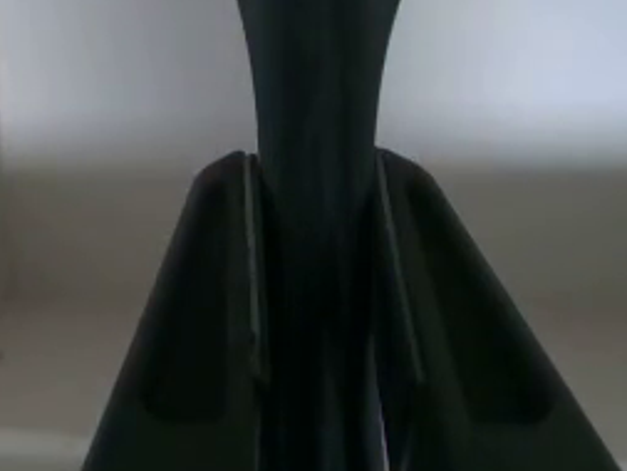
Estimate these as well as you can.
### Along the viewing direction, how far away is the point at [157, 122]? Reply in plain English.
I'd estimate 367 mm.

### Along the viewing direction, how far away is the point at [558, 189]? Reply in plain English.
I'd estimate 359 mm.

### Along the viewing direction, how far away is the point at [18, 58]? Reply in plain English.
I'd estimate 362 mm.

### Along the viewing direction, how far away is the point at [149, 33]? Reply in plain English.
I'd estimate 355 mm.

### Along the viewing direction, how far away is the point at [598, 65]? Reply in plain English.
I'd estimate 346 mm.

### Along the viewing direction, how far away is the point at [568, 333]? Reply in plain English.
I'd estimate 341 mm.

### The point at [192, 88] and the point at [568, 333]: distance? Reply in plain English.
Roughly 192 mm.

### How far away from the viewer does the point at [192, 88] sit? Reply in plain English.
It's roughly 359 mm from the lens.

